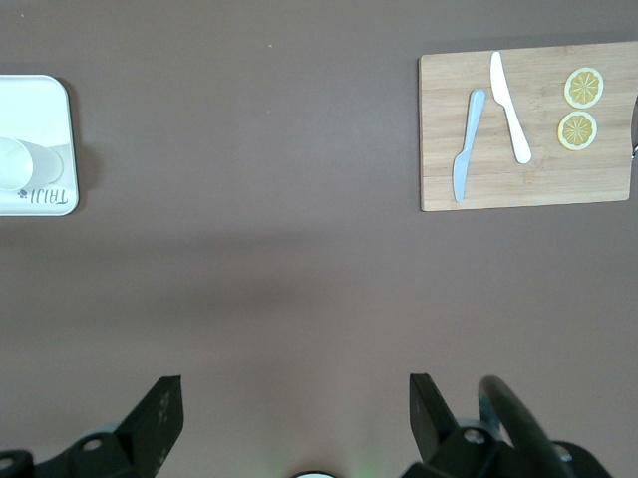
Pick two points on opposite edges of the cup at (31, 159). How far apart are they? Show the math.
Physical span ≈ 6.9 cm
Opposite edges: (31, 143), (31, 187)
Span in the image = 187 − 143 = 44 px
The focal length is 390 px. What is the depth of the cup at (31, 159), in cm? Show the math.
Depth = focal length × physical span / span in the image = 390 × 6.9 / 44 = 61.2 cm
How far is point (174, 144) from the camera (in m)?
0.622
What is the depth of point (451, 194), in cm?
61.8
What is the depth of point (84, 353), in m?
0.684
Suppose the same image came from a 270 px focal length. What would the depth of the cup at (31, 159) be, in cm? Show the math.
Depth = focal length × physical span / span in the image = 270 × 6.9 / 44 = 42.3 cm
